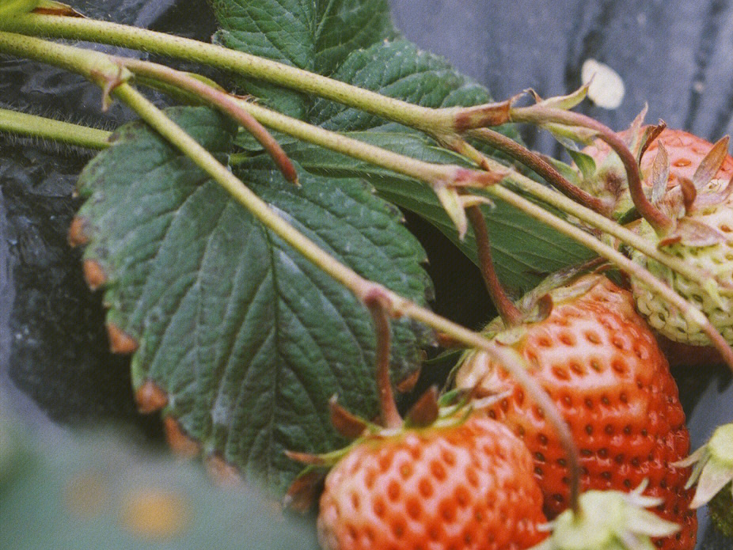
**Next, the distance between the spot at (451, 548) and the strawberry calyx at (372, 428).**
20 mm

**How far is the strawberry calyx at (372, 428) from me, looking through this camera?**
213 mm

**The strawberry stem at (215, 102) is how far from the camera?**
216 mm

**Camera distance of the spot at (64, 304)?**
235 mm

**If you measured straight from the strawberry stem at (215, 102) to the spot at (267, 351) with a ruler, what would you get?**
37 mm

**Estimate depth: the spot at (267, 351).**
226 mm

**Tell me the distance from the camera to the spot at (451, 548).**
207 mm

